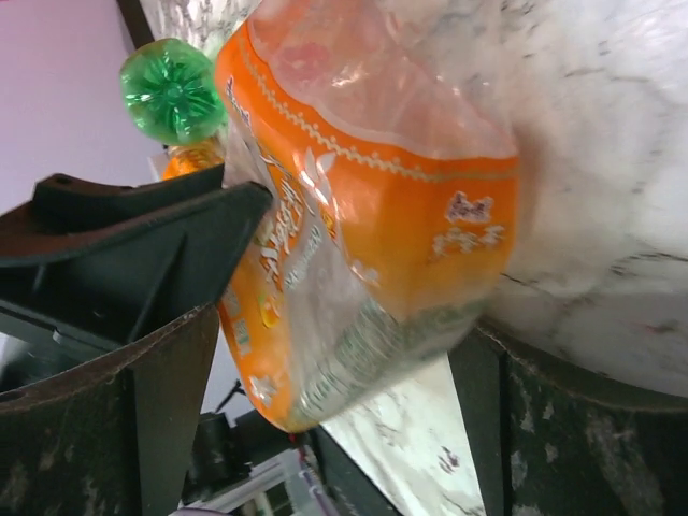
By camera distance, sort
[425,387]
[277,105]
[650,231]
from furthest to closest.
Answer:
[425,387], [277,105], [650,231]

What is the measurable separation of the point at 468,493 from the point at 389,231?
156mm

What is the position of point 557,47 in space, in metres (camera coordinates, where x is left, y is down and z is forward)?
(-0.044, -0.044, 0.087)

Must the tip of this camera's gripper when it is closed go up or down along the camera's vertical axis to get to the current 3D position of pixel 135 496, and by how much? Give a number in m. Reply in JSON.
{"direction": "down", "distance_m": 0.033}

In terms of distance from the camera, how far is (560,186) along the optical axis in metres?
0.097

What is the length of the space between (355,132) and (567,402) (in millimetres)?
66

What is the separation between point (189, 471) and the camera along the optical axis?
1.456 feet

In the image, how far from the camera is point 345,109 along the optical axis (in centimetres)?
9.6

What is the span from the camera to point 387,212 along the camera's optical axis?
86 mm

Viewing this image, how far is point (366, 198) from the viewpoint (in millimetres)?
88

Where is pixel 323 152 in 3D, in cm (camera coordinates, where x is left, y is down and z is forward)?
(0.5, -2.5, 9.5)

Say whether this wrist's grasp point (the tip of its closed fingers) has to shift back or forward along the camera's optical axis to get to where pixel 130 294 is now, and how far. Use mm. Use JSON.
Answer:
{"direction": "forward", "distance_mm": 18}

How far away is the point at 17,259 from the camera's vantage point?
14.6 centimetres

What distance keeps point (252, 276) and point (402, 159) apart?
3.94 inches

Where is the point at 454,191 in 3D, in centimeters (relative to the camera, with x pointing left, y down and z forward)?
(-2.2, -1.4, 8.8)

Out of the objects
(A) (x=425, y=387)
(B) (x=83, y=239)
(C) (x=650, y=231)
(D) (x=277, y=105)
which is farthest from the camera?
(A) (x=425, y=387)

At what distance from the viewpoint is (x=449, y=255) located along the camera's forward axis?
93 millimetres

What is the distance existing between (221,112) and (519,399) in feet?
0.780

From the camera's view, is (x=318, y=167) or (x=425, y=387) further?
(x=425, y=387)

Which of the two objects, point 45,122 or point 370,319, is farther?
point 45,122

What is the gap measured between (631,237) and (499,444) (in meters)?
0.055

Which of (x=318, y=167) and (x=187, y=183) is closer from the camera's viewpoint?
(x=318, y=167)

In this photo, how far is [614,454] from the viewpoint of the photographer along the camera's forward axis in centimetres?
5.6

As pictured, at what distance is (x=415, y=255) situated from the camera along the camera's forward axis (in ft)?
0.293

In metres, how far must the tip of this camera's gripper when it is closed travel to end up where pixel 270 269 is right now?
0.029

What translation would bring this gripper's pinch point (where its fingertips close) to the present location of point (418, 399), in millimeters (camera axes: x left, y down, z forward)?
(-40, 46, 51)
